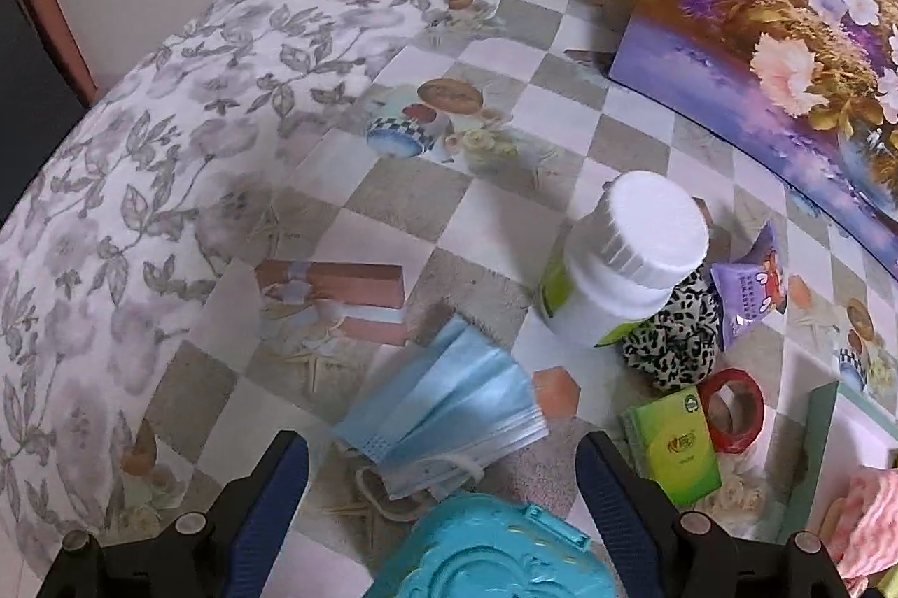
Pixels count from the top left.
**Question:** Reading the picture like a line of English text, which of the blue face mask or the purple packet at [749, 284] would you reach last?
**Answer:** The purple packet.

**Question:** If the purple packet at [749, 284] were shoved to the right across the picture, would it head toward the middle or the edge?
**Answer:** The edge.

